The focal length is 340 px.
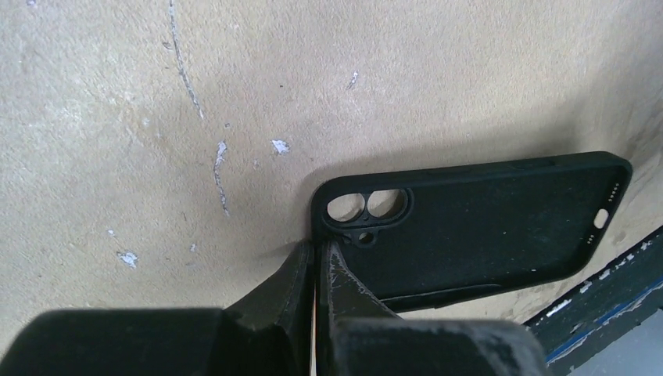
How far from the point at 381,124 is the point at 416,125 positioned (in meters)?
0.017

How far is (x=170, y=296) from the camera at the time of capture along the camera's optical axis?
14.0cm

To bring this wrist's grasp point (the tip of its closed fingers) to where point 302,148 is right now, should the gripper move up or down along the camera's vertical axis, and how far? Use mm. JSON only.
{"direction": "up", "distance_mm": 41}

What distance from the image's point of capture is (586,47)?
15.7 centimetres

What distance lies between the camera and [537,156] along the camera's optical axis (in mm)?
179

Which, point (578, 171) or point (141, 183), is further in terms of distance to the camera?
point (578, 171)

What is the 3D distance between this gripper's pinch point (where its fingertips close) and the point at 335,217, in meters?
0.015

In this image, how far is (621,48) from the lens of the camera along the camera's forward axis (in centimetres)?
16.5

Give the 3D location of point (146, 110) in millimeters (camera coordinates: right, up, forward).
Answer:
(-60, 26, 106)

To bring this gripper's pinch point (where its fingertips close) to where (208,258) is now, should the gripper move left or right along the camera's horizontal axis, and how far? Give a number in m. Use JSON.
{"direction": "left", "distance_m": 0.045}

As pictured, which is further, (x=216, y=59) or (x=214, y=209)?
(x=214, y=209)

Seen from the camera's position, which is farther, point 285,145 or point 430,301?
point 430,301

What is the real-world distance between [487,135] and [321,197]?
0.284 ft

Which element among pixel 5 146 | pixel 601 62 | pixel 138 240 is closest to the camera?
pixel 5 146

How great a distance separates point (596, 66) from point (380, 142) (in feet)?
0.393

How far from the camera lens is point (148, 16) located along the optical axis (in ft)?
0.314

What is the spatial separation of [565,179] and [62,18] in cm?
21.2

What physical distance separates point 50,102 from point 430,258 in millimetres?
164

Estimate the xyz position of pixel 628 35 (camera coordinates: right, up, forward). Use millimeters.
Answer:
(143, 76, 163)

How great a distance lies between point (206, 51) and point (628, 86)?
0.697ft

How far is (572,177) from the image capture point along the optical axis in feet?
0.562

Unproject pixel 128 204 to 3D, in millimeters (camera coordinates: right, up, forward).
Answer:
(-73, -5, 117)

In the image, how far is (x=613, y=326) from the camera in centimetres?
30.8

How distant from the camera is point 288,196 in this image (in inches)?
5.42

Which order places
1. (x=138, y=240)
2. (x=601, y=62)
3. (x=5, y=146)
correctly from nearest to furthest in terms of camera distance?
(x=5, y=146) → (x=138, y=240) → (x=601, y=62)

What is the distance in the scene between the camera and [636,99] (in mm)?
186

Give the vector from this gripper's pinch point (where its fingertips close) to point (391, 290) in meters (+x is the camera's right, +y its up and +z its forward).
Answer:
(0.036, -0.027, 0.028)
